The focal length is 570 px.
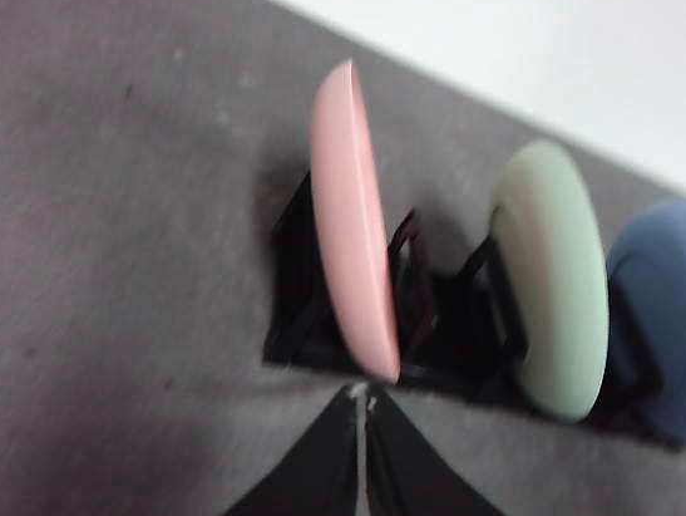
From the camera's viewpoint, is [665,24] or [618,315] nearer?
[618,315]

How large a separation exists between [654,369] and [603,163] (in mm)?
504

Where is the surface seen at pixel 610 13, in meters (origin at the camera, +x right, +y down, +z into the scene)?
(0.335, -0.307, 0.712)

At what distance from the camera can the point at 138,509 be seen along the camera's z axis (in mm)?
286

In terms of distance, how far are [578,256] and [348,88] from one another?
16.0cm

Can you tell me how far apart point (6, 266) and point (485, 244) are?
0.328m

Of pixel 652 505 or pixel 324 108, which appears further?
pixel 652 505

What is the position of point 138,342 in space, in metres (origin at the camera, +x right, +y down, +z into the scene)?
(-0.120, 0.050, 0.340)

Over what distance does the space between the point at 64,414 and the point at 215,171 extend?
0.738 feet

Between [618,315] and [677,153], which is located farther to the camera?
[677,153]

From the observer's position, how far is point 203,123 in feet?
1.608

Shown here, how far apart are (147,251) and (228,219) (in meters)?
0.072

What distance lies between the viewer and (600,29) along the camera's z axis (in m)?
0.729

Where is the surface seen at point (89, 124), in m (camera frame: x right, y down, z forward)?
(-0.186, -0.098, 0.428)

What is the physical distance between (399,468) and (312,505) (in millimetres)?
15

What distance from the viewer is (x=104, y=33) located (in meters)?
0.502

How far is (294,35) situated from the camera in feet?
2.156

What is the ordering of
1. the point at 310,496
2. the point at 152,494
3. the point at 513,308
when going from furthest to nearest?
the point at 513,308, the point at 152,494, the point at 310,496

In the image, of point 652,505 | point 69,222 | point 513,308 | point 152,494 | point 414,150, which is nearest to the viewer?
point 152,494

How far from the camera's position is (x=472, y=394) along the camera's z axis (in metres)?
0.422

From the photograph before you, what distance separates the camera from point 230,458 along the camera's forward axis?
1.056 ft

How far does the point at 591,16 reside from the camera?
71.6 centimetres

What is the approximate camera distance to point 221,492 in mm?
309
